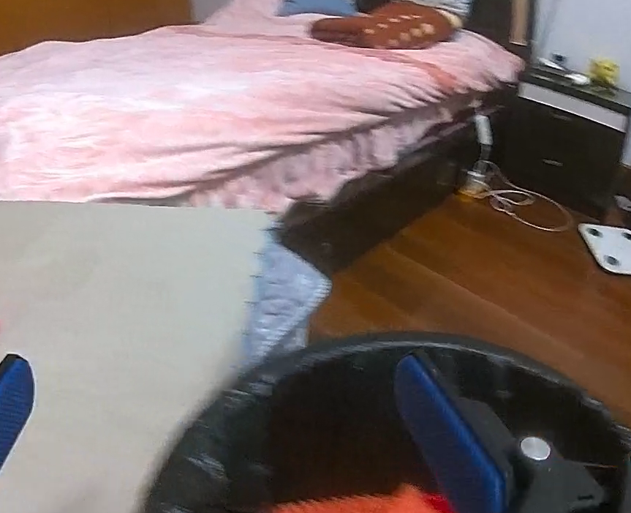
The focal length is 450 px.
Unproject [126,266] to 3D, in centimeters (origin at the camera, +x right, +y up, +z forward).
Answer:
(-18.7, -1.1, 42.2)

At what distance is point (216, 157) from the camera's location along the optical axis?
81.8 cm

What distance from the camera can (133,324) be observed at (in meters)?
0.355

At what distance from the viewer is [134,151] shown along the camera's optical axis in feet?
2.406

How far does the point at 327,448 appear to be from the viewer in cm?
33.3

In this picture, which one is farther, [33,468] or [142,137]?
[142,137]

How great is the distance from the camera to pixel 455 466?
85 mm

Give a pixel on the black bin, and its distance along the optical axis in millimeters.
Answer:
[213, 430], 249 millimeters

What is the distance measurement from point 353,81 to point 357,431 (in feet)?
3.102

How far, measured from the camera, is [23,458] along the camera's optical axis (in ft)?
0.764

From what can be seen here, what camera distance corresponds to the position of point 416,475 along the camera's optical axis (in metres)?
0.342

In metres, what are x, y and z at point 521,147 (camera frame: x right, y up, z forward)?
(0.868, 0.419, 1.677)

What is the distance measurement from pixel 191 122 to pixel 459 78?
3.246ft

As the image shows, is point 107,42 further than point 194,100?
Yes

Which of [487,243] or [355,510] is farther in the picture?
[487,243]

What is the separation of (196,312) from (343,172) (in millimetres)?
802

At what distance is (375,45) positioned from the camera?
1452 millimetres

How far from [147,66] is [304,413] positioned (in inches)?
48.21
